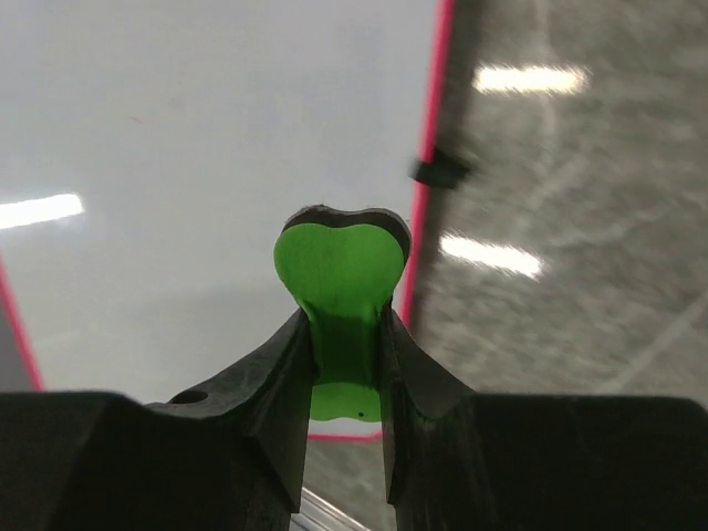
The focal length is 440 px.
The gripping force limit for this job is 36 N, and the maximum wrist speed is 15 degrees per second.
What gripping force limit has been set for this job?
The gripping force limit has been set at 36 N.

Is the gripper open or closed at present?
The gripper is closed on an object held between its fingers.

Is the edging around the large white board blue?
No, the edging around the large white board is pink.

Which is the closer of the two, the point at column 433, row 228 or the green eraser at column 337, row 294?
The green eraser at column 337, row 294

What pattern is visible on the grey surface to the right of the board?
The grey surface has a marbled pattern with pale, vein-like streaks.

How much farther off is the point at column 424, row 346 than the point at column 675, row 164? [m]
0.12m

